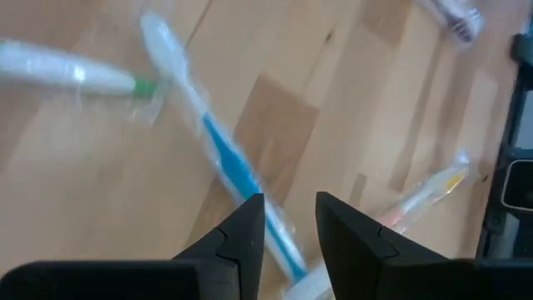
(1) my fingertips and the toothbrush @ x=34, y=63, less than 60 millimeters apart? Return a boolean.
Solution: False
